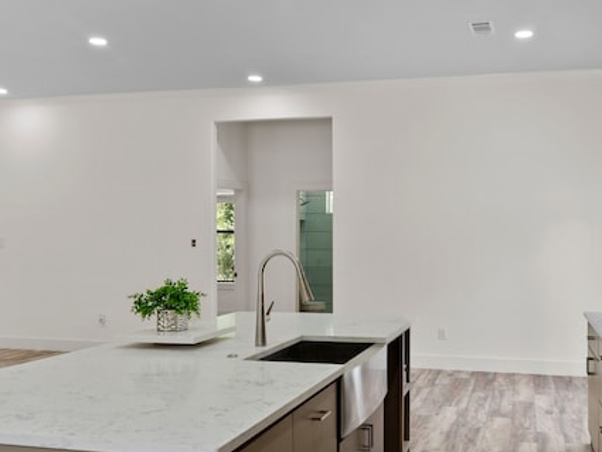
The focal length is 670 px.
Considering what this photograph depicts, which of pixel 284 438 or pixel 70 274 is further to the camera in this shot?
pixel 70 274

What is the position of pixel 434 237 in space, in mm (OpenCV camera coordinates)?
(1354, 114, 6727)

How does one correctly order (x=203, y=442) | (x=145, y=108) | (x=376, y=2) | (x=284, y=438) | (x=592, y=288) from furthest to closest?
1. (x=145, y=108)
2. (x=592, y=288)
3. (x=376, y=2)
4. (x=284, y=438)
5. (x=203, y=442)

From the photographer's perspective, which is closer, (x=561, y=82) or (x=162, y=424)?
(x=162, y=424)

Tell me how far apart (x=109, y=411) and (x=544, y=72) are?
5.80 m

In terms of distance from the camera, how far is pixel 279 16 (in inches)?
197

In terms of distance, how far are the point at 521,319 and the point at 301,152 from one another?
3.72 m

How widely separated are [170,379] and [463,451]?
2.55 m

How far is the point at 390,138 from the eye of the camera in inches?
271

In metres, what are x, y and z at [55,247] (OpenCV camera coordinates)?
(-2.88, 0.26, 8.21)

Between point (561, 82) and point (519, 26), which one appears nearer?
point (519, 26)

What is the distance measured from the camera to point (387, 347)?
3.30 metres

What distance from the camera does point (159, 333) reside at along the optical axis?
2.83 metres

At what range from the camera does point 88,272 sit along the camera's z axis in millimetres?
8059

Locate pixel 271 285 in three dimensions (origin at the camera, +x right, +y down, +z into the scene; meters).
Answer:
(-0.39, 0.80, 9.02)

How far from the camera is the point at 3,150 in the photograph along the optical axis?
8462 mm

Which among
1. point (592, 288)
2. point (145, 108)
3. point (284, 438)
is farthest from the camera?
point (145, 108)

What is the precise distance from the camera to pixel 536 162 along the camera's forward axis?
641 cm

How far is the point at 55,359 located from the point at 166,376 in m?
0.58

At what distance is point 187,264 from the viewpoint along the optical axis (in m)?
7.66

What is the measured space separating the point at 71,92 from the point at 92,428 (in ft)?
22.9

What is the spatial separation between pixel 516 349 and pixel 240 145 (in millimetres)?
4355

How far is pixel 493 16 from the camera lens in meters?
4.84
